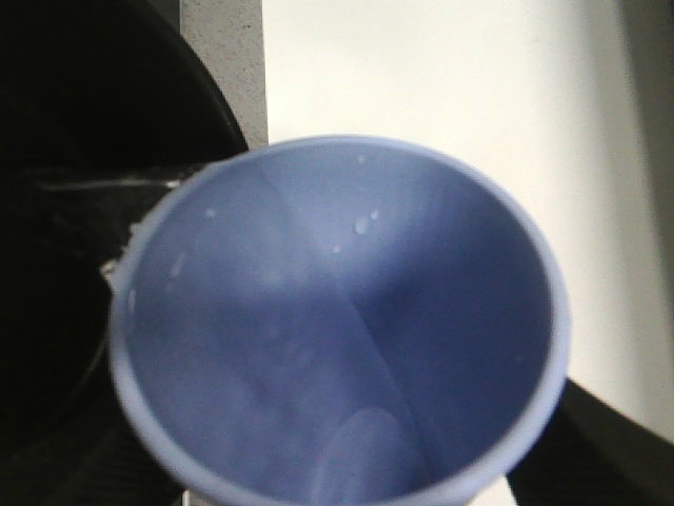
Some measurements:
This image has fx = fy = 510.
How far off is pixel 68,26 from whoever took this picture? Give it in mm.
Around 185 mm.

Pixel 619,79 is less than 600 mm from camera, true? Yes or no?
Yes.

If you measured straight from pixel 161,443 to pixel 619,79 with a ruler, what would you get? Give it in mm.
Around 347 mm.

distance from camera to pixel 398,143? Give it in mm.
Around 135 mm.

Which one is less deep in the scene, pixel 161,443 or pixel 216,364?
Pixel 161,443.

From this vantage point, how far off is pixel 375,152? Give it in mm.
Around 135 mm.

